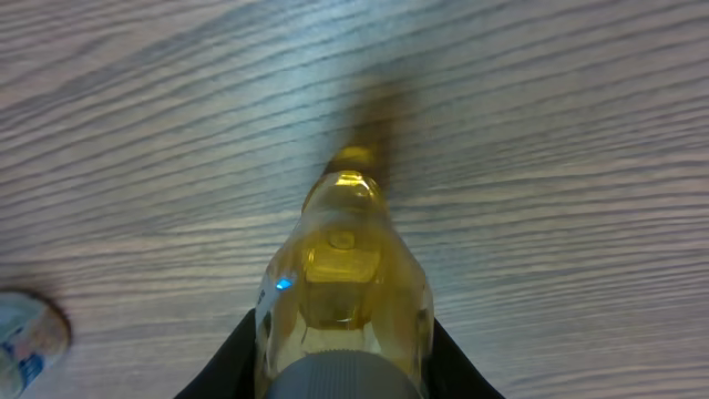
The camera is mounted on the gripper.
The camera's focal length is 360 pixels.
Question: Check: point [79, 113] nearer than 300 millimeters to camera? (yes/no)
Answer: Yes

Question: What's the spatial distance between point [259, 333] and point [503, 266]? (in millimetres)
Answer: 202

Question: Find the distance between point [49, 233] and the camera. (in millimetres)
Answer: 243

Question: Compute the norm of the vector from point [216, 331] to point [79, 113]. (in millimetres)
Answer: 172

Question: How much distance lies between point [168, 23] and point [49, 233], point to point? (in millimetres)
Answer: 168

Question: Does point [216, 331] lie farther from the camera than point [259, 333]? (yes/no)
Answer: Yes

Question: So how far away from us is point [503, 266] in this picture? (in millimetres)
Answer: 236

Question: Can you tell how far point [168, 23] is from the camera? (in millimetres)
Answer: 192

